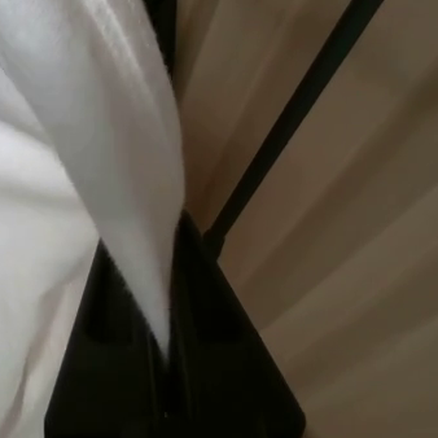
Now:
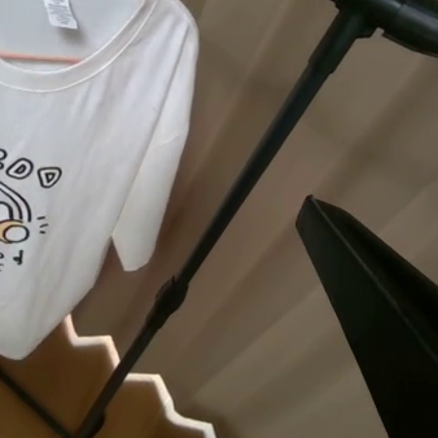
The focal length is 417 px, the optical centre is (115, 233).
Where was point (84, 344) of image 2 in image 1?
hidden
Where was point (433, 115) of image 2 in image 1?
out of view
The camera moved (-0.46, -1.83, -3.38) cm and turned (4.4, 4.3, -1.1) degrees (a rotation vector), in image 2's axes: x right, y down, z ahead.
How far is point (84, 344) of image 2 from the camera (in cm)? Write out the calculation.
Match in image 1: hidden, so can't triangulate
Depth ≈ 130.7 cm
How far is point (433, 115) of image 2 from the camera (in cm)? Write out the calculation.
Match in image 1: out of view, so can't triangulate
Depth ≈ 58.0 cm
